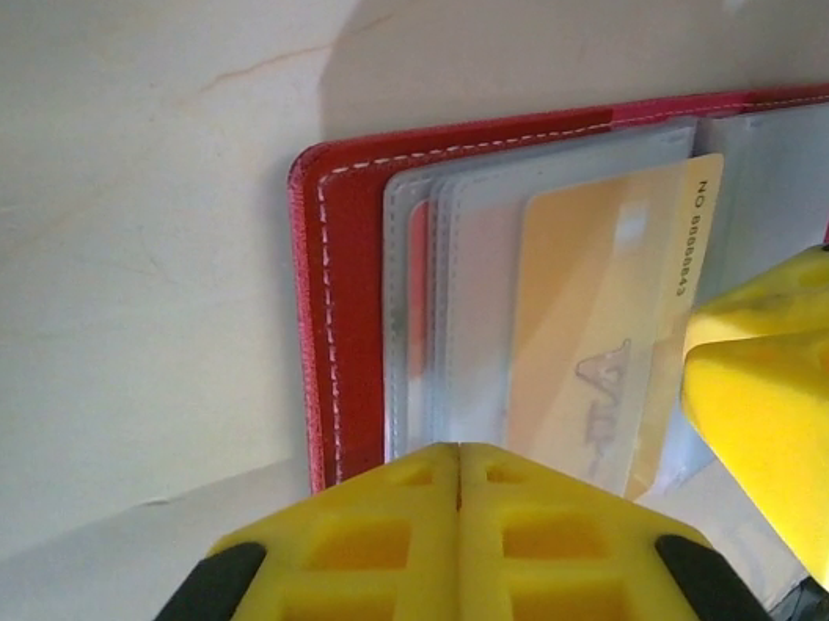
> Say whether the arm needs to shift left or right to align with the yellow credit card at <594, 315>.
right
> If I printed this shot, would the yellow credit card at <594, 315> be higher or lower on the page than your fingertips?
higher
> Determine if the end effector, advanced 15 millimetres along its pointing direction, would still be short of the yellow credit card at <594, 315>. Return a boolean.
true
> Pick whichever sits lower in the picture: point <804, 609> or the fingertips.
point <804, 609>
